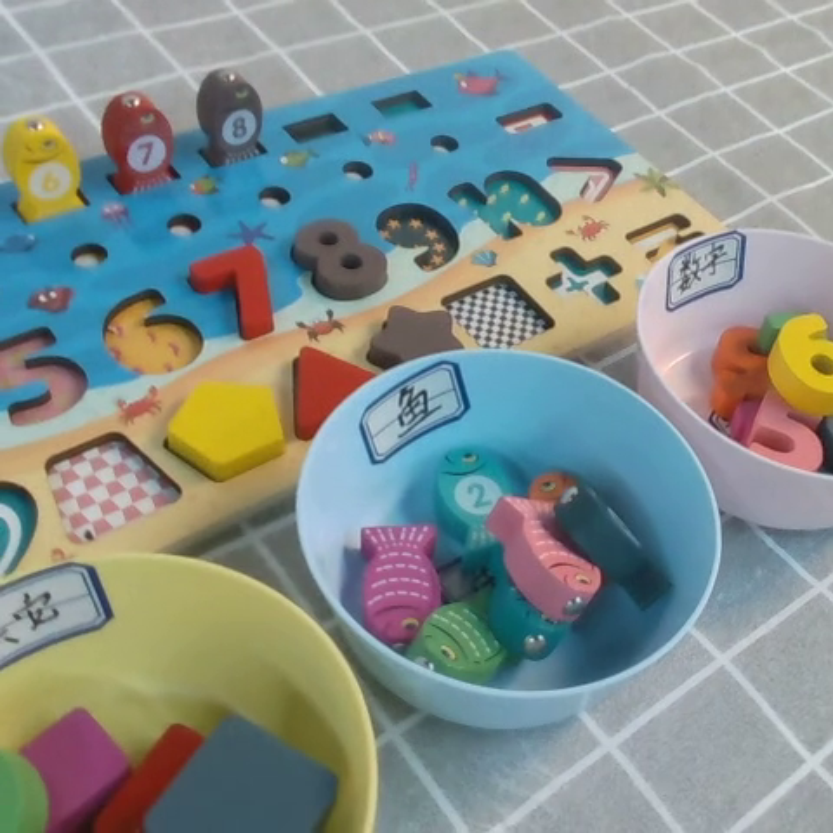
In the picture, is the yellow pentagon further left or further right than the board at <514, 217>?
left
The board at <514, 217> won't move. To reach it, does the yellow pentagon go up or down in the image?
up
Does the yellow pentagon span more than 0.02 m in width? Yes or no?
Yes.
